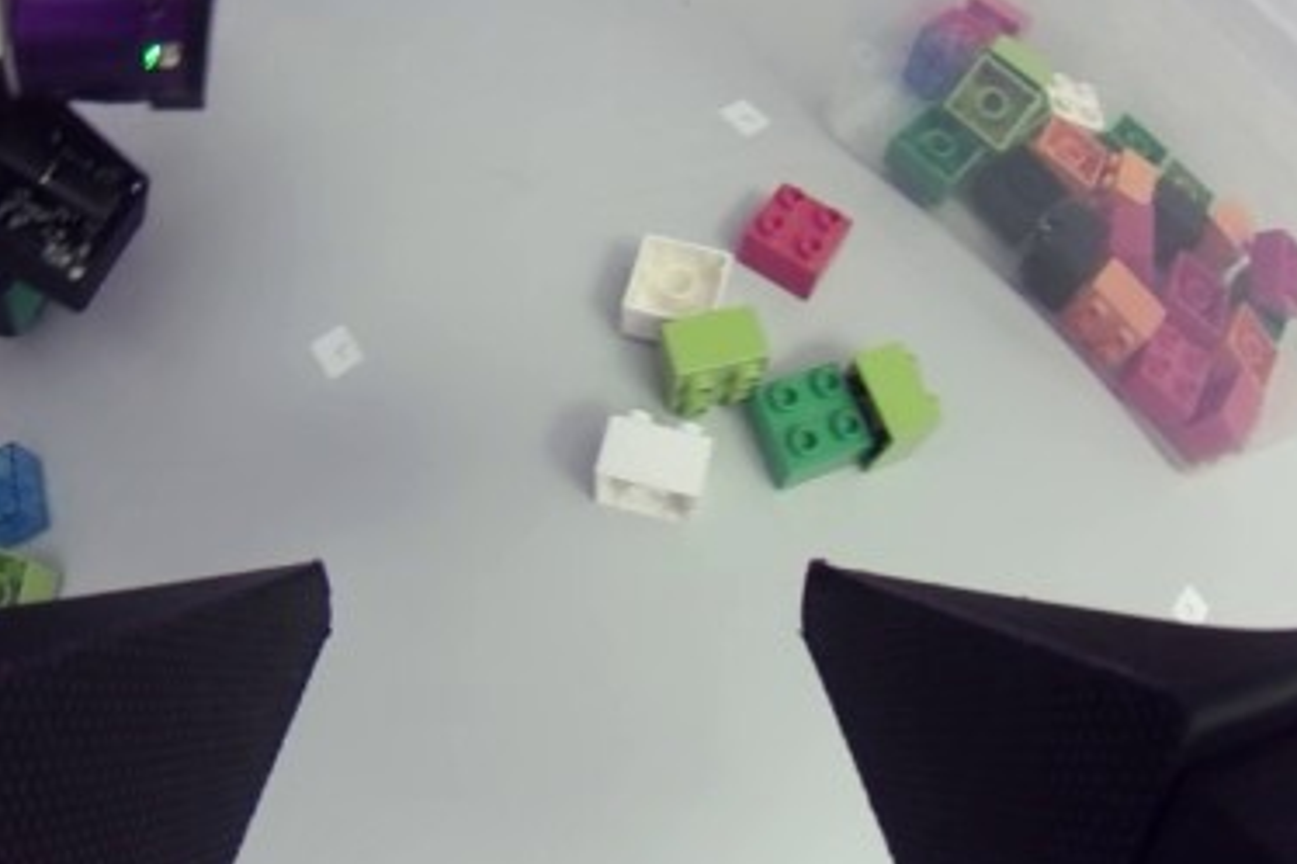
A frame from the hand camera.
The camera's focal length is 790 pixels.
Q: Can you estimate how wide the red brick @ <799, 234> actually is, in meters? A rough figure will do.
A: 0.03 meters
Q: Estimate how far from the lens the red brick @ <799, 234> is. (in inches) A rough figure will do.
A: 11 inches
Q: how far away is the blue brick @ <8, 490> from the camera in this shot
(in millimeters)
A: 241 millimeters
